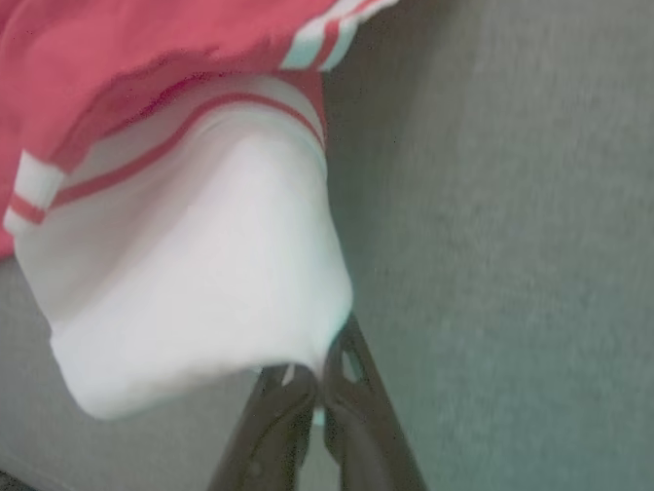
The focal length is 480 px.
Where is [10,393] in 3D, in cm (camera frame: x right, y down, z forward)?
(-16.2, 7.5, 23.3)

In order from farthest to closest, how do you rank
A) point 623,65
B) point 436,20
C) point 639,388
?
point 436,20 → point 623,65 → point 639,388

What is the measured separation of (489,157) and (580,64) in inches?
1.63

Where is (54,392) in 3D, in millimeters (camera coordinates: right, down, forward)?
(-131, 70, 221)

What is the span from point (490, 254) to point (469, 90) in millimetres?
59

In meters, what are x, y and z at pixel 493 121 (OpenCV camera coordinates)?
(0.057, -0.042, 0.168)

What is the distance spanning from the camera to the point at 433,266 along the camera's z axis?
164mm

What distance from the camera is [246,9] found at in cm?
18.5

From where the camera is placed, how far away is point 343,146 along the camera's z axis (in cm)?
18.3

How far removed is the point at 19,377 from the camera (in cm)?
23.1

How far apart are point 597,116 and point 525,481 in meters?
0.118

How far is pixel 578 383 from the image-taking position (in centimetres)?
14.4

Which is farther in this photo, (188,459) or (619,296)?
(188,459)

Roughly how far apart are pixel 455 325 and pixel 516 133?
6.7 cm

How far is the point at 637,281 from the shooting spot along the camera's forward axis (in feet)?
0.470

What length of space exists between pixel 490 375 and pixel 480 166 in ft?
0.228

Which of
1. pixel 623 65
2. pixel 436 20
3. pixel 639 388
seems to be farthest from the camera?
pixel 436 20

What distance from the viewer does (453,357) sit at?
6.18 inches

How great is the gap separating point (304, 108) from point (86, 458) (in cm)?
18.7

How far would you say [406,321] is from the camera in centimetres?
16.4

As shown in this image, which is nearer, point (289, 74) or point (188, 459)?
point (289, 74)

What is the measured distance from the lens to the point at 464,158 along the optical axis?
6.62 inches
